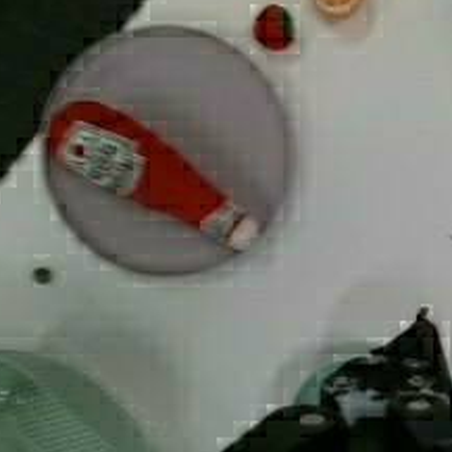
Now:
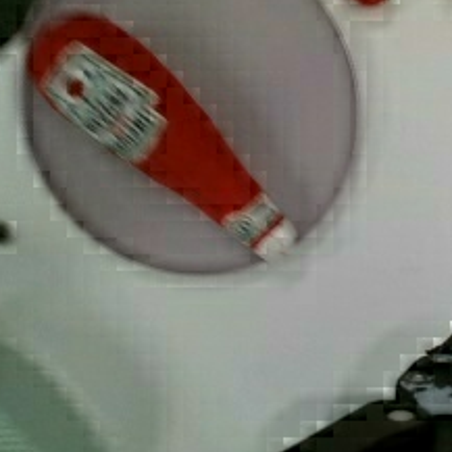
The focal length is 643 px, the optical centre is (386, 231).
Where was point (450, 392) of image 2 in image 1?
on the gripper
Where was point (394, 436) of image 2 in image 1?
on the gripper
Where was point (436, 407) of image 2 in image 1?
on the gripper
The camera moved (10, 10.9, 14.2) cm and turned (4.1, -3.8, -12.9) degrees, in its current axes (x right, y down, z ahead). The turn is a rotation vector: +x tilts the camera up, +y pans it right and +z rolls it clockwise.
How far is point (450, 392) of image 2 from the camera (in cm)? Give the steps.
In image 1: it moves with the camera, so can't triangulate
Estimated depth ≈ 11.9 cm
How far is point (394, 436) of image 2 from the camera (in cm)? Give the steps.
In image 1: it moves with the camera, so can't triangulate
Estimated depth ≈ 10.6 cm
